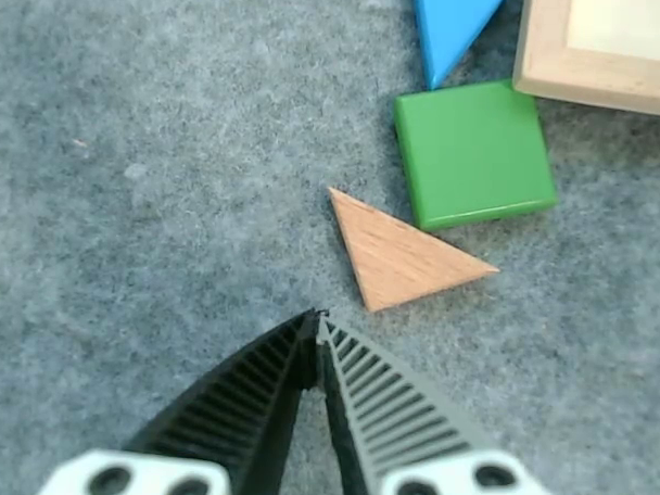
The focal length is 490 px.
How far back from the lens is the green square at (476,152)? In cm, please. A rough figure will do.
13cm.

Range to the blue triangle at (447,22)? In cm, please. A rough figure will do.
13cm.

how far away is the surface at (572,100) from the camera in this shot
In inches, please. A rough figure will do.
5in.

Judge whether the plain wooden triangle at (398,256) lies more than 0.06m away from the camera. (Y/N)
Y.

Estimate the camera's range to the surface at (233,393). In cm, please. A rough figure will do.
10cm.

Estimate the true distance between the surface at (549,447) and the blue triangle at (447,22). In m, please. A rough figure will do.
0.11m.

